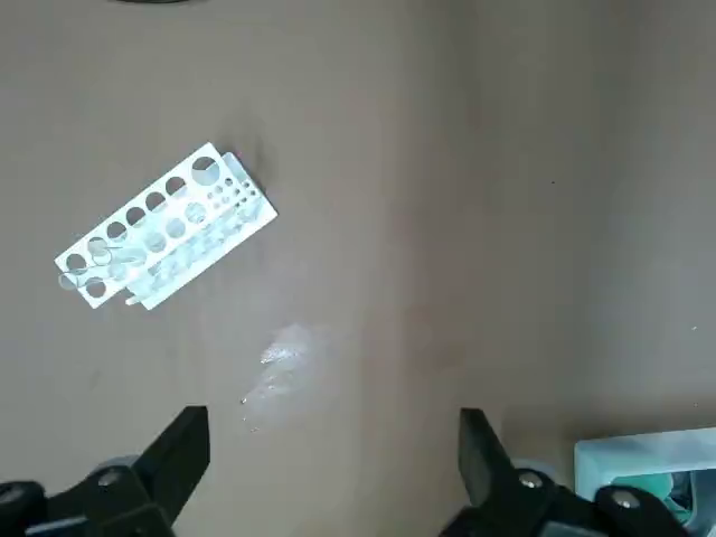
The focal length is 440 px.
> Is the white perforated plastic rack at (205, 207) left or right of the robot hand?
left
> what is distance of the white perforated plastic rack to the camera
0.471 m
> Up or down in the image to point at the white perforated plastic rack?
up
